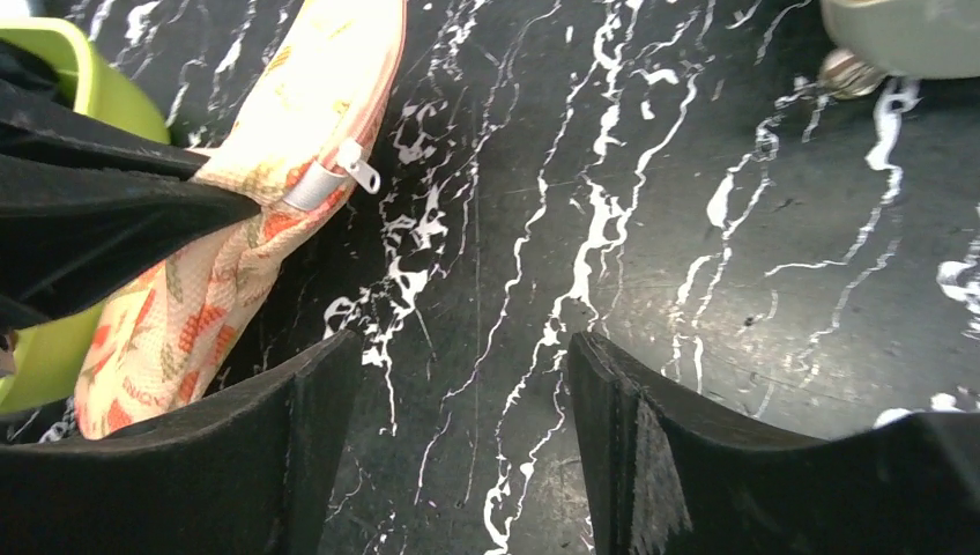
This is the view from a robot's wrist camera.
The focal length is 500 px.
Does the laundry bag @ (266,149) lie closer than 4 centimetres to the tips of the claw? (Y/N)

N

